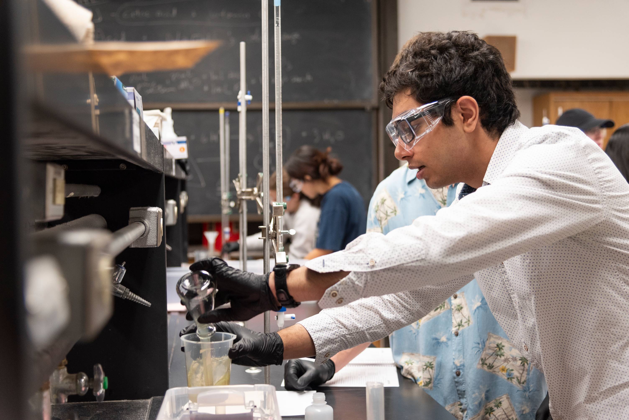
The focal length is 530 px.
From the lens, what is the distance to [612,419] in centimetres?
115

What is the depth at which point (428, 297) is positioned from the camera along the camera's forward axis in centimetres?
143

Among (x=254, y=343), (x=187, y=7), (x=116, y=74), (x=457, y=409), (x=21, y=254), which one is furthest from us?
(x=187, y=7)

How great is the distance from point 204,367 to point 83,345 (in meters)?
0.33

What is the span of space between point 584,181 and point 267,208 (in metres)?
0.72

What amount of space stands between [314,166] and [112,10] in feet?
8.45

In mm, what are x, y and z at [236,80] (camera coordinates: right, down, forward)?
(-698, -1161, 4762)

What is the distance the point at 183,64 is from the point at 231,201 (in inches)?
150

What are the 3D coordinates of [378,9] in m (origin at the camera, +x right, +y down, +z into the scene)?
(0.57, -1.79, 4.76)

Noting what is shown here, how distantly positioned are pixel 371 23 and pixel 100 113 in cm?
457

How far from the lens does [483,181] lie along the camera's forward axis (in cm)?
131

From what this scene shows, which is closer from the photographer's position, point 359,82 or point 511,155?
point 511,155

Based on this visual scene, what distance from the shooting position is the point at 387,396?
1424 mm

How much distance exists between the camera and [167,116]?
263 centimetres

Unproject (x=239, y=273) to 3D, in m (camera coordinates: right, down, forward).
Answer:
(-0.14, 0.12, 0.99)

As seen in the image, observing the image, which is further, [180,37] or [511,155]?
[180,37]

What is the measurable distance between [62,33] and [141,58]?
4.7 inches

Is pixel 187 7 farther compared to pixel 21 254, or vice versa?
pixel 187 7

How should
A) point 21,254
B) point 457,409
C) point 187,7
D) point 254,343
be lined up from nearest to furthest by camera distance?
point 21,254
point 254,343
point 457,409
point 187,7

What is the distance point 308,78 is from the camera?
15.8ft

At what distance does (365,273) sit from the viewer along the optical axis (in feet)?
3.08

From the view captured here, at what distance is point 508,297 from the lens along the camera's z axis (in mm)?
1395

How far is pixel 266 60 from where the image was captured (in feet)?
4.41
